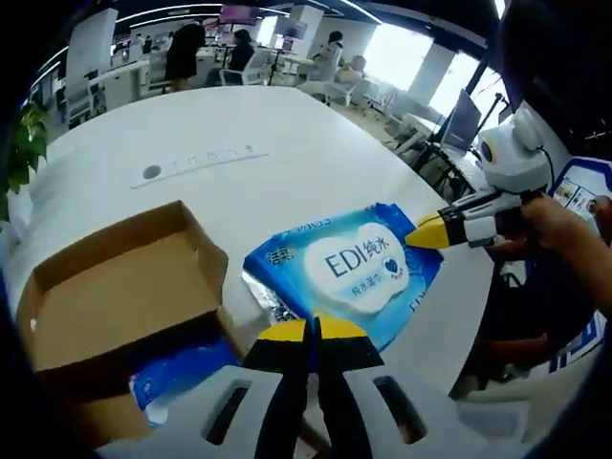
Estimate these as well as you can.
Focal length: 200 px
the wipes pack at [346, 277] depth estimate: 14 centimetres.
the surface at [305, 289] to the wipes pack at [346, 277] straight line: 3 centimetres.
the surface at [305, 289] distance from viewpoint: 13 centimetres.
the surface at [389, 340] depth: 13 centimetres.
distance between the surface at [360, 267] and the surface at [170, 186]: 32 centimetres.
